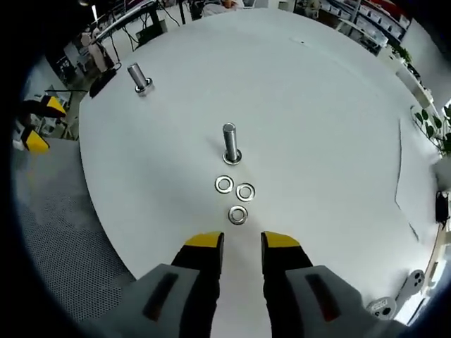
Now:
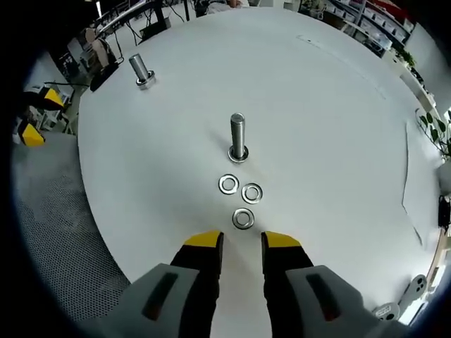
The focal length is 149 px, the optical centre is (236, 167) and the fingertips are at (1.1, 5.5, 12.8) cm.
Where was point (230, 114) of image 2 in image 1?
[222, 124]
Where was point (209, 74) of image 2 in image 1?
[204, 81]
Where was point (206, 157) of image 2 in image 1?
[203, 160]
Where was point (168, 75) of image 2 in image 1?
[165, 82]
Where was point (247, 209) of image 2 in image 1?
[241, 206]
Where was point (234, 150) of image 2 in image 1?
[228, 154]
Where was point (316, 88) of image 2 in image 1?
[307, 90]
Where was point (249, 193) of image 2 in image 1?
[242, 192]
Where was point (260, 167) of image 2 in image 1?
[252, 169]
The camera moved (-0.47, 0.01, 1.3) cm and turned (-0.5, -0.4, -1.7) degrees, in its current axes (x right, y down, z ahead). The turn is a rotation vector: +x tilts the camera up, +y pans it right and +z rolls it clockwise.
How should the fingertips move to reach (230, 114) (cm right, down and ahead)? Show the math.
Match in image 1: (222, 124)
Lens distortion: small
With the camera's turn undone = (222, 124) rotated by (0.5, 0.4, 1.7) degrees = (224, 122)
Parallax in y = 122 - 114 = 8 px, too small to triangulate
Estimated depth ≈ 16.6 cm
Right of the camera ≈ -0.7 cm
Down from the camera ≈ -6.2 cm
From the fingertips = (right, down, depth) - fingertips = (-0.7, -6.2, 16.6) - (1.1, 5.5, 12.8) = (-1.8, -11.7, 3.8) cm
Between the fingers? no
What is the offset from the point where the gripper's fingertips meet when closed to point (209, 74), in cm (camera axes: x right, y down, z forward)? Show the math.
Match in image 1: (204, 81)
Lens distortion: too large to triangulate
Estimated depth ≈ 19.5 cm
Right of the camera ≈ -4.1 cm
Down from the camera ≈ -14.3 cm
From the fingertips = (right, down, depth) - fingertips = (-4.1, -14.3, 19.5) - (1.1, 5.5, 12.8) = (-5.2, -19.8, 6.7) cm
Between the fingers? no
